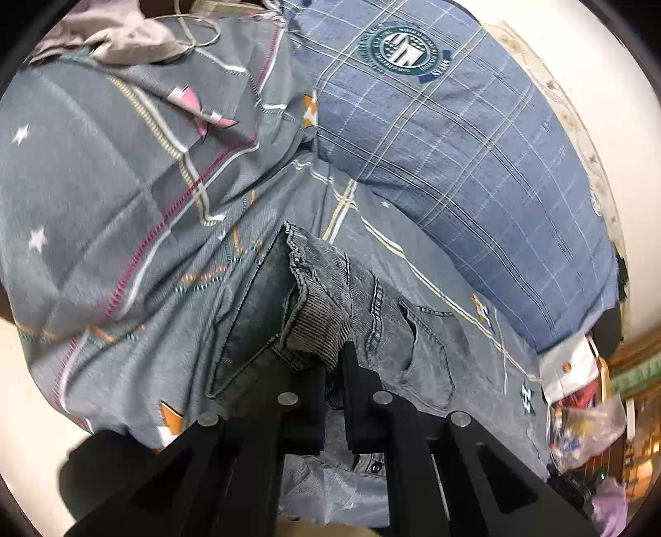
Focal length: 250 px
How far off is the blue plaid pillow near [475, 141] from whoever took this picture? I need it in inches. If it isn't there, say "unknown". Looking through the camera, the blue plaid pillow near [475, 141] is about 14.7 in away.
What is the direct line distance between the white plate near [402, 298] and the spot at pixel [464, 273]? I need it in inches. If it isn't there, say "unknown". unknown
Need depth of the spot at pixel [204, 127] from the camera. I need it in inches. The spot at pixel [204, 127] sits 7.2 in from the camera.
